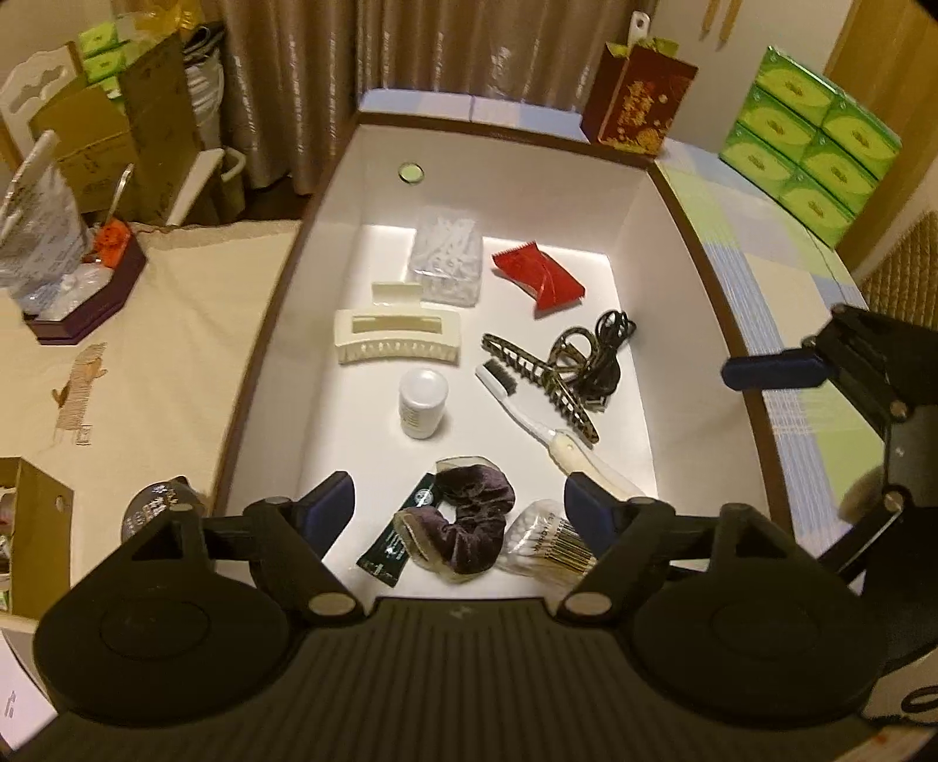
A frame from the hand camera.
Give me the width of the red pyramid-shaped packet, please. (Unit: m) Number only.
0.036
Compare the depth of the dark velvet scrunchie and the maroon box at column 109, row 300. Which is farther?
maroon box
How far away from the viewer does the red pyramid-shaped packet sit? (Unit: m) Number only.
0.349
